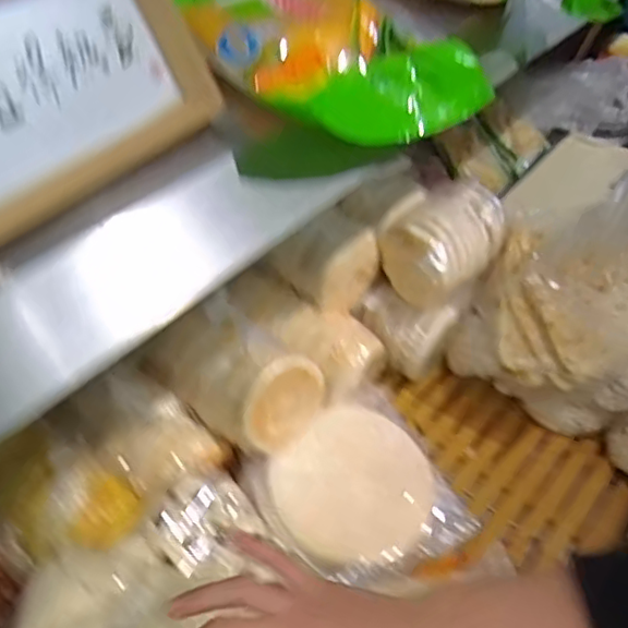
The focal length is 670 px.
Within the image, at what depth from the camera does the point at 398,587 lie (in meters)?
0.773

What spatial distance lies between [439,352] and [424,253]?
179 millimetres

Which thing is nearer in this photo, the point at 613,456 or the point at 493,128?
the point at 613,456

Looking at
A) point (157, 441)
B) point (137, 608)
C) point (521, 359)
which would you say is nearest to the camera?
point (137, 608)

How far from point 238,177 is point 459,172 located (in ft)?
3.551

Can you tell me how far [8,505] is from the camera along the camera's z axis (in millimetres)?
766

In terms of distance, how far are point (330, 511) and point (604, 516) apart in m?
0.408

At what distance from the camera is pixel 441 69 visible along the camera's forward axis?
1.698 ft

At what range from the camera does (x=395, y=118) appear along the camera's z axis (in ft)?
1.572

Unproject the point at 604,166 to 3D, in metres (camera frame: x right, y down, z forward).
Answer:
(0.627, -0.319, 1.448)

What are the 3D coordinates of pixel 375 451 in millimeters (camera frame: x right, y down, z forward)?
(84, 187, 911)

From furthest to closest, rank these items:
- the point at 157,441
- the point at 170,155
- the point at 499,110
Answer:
the point at 499,110, the point at 157,441, the point at 170,155

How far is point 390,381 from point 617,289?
36.3 centimetres

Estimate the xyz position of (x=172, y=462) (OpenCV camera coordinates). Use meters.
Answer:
(-0.173, 0.183, 0.823)

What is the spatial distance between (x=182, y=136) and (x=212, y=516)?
0.475 m

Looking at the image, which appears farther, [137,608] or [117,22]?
[137,608]

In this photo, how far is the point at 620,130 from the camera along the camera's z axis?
1468 millimetres

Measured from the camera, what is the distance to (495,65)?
2.185ft

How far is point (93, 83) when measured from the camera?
39.6 cm

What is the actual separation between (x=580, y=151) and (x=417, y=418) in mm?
759

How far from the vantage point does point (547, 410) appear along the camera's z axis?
1033 millimetres

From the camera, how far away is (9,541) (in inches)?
29.24

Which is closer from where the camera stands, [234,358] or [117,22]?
[117,22]
